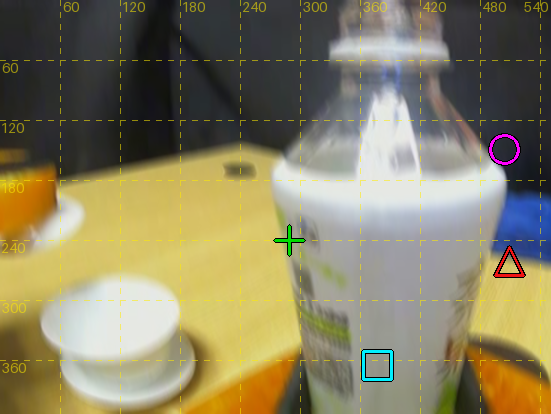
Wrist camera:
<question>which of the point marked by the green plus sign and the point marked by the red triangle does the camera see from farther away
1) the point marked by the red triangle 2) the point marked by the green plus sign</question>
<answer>1)</answer>
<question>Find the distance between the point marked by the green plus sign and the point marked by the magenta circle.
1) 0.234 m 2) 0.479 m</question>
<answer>2)</answer>
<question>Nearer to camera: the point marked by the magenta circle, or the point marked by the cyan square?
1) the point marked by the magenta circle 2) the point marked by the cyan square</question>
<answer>2)</answer>
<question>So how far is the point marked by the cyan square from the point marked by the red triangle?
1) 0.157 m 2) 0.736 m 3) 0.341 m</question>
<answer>3)</answer>
